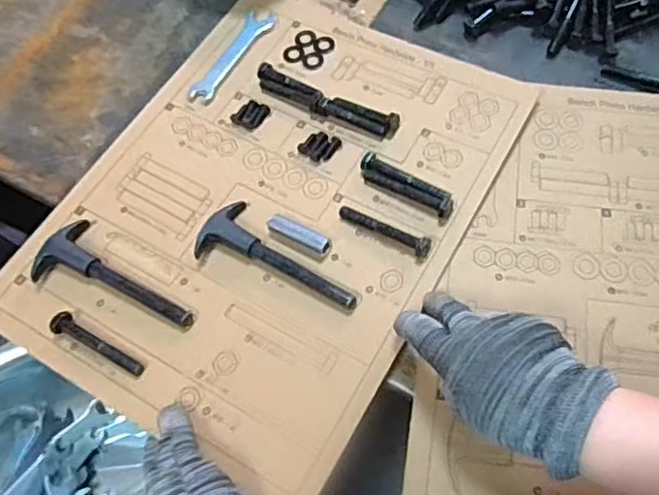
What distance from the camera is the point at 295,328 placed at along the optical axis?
0.445 meters

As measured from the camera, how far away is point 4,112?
57.3 cm

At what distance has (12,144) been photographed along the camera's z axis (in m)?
0.559

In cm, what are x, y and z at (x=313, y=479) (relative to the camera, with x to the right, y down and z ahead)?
(-1.0, 15.0, 40.0)

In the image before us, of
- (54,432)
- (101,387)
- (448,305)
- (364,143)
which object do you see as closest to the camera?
(448,305)

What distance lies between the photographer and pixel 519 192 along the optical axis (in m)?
0.469

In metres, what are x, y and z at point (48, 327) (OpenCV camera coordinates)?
(-0.202, 0.058, 0.468)

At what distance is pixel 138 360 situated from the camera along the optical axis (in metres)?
0.451

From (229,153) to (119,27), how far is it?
0.195m

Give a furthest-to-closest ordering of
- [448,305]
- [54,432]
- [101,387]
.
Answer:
[54,432] > [101,387] > [448,305]

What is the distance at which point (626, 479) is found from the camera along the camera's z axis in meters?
0.300

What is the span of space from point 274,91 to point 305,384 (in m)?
0.255

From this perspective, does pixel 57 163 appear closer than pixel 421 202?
No

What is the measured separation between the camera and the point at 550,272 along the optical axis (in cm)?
44.0

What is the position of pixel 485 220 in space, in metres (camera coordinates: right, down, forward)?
(0.121, -0.021, 0.462)

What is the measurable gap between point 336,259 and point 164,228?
14.2 cm

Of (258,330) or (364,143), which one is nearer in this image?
(258,330)

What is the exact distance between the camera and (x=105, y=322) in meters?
0.469

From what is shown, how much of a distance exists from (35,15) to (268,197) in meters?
0.329

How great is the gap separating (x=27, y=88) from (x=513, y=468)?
523mm

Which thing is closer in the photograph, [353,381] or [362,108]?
[353,381]

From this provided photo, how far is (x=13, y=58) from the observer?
0.602 metres

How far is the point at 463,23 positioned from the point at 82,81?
35.1cm
